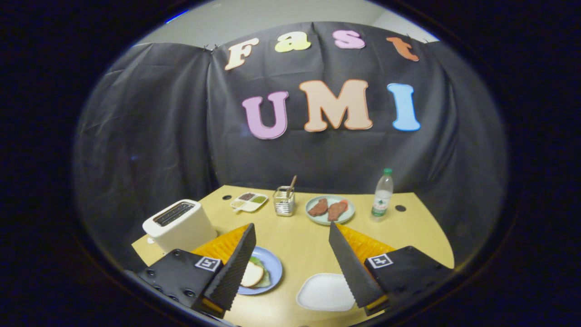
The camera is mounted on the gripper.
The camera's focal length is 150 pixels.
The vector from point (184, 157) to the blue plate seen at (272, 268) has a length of 0.881 m.
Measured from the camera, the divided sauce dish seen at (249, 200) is 0.692 m away.
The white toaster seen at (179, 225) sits 0.280 m from the camera.
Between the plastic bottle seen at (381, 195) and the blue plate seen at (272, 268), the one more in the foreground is the blue plate.
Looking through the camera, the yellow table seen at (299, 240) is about 0.437 m away.
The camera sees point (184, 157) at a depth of 0.762 m.
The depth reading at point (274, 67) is 0.685 m.
